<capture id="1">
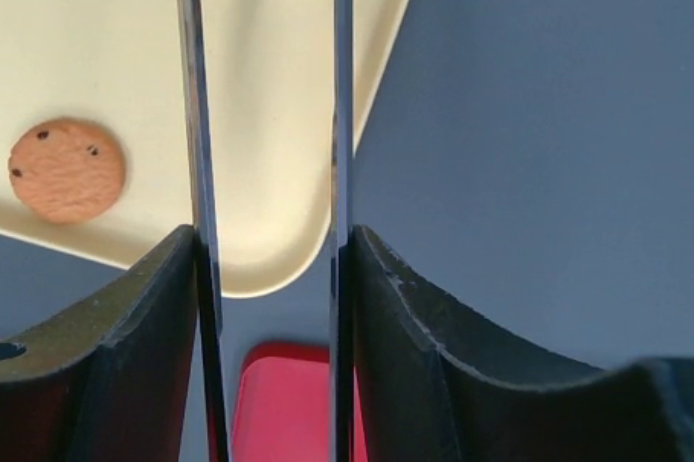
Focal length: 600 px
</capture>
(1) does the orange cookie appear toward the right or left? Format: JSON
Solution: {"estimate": "left"}
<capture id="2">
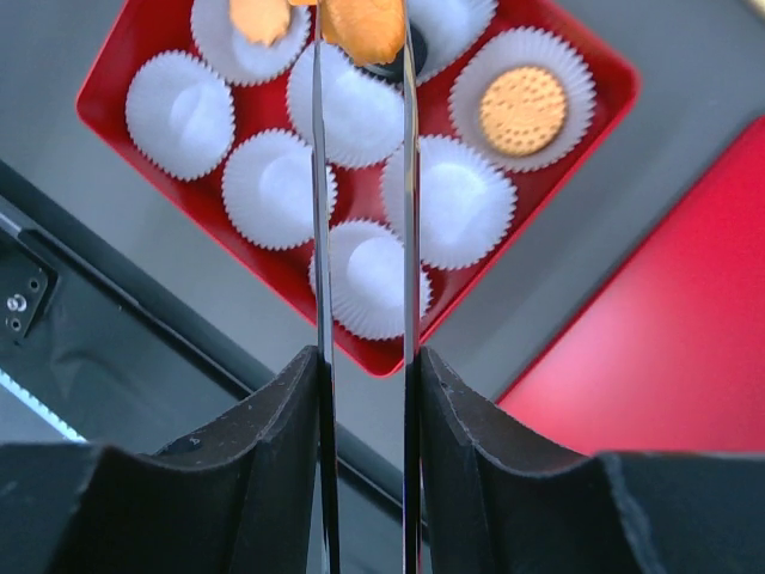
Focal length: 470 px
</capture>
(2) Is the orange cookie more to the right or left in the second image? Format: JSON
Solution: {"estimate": "right"}
